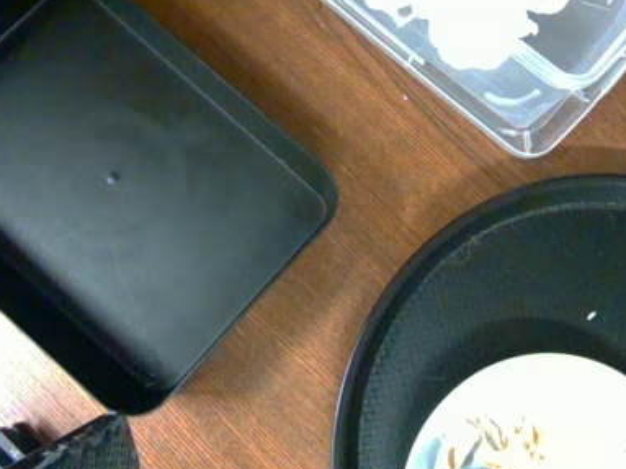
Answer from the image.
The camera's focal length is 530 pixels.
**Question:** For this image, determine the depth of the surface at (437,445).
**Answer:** around 32.3 cm

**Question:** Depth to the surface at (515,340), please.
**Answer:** around 33.6 cm

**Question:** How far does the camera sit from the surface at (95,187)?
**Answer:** around 37.7 cm

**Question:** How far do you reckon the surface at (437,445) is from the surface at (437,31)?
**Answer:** around 27.6 cm

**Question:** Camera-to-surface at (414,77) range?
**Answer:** around 37.3 cm

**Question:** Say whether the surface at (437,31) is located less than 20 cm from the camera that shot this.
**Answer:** no

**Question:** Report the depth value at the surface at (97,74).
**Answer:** around 39.0 cm

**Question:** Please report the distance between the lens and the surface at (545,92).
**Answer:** around 35.4 cm

